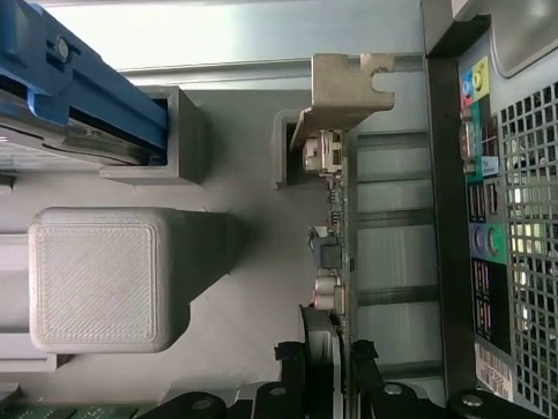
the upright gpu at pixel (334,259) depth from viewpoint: 15.6cm
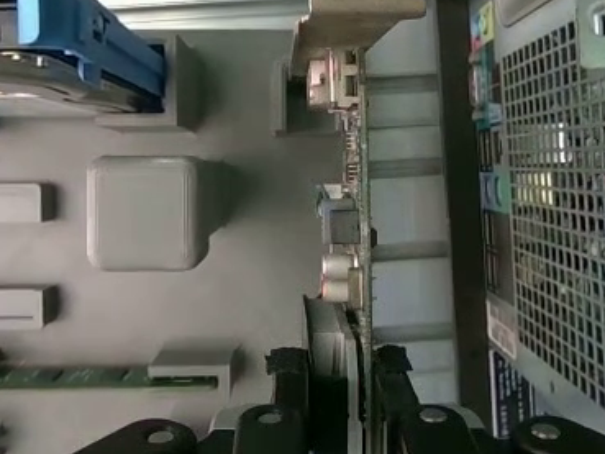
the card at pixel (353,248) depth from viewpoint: 16.2cm
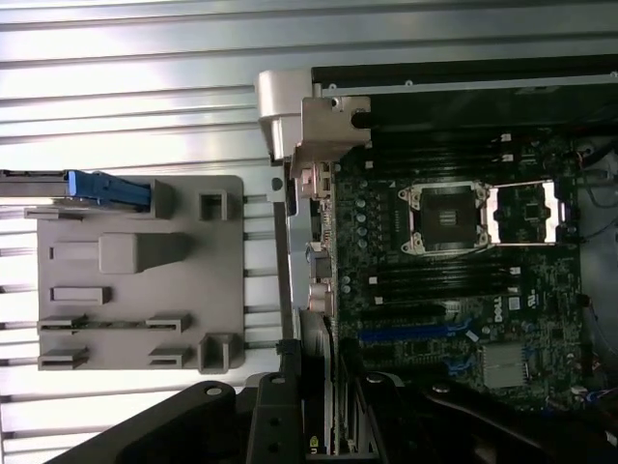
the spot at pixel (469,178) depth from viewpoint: 39.3cm
